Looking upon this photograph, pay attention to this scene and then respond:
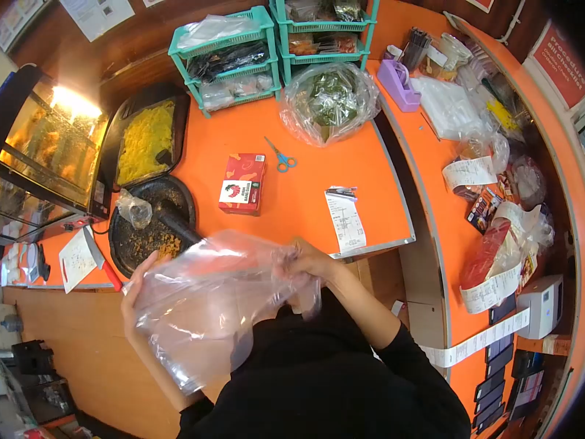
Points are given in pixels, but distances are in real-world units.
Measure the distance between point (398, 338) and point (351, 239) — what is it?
31.4 cm

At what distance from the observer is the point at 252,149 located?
27.59 inches

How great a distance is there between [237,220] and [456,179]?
665 mm

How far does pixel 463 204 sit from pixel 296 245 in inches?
21.65

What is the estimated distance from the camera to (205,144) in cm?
74.6

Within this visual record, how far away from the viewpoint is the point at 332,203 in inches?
25.48

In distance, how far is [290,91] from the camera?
25.31 inches

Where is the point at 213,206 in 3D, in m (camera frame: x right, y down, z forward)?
(-0.242, -0.041, 0.663)

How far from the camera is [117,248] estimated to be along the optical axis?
579 millimetres

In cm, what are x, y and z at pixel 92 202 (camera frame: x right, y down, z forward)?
(-71.0, -7.1, 56.6)

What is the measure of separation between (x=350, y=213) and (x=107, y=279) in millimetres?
848

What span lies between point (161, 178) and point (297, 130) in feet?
1.514

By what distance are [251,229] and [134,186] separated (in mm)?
442

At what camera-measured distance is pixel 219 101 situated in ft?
2.162

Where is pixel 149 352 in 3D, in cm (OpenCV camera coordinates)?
(-24.9, 23.6, 28.7)

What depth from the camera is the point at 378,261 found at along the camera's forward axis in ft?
4.707

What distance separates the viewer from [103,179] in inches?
24.05

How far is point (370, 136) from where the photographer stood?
70.2 centimetres
